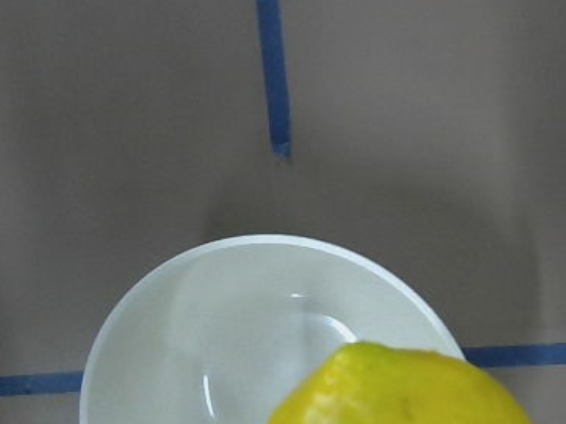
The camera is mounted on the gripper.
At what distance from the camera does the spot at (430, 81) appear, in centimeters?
30.2
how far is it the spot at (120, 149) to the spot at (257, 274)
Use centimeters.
8.7
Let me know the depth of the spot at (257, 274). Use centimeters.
30.9
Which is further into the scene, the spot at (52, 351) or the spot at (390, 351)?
spot at (52, 351)
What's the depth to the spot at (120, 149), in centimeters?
33.3
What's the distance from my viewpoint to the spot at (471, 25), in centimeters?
29.6
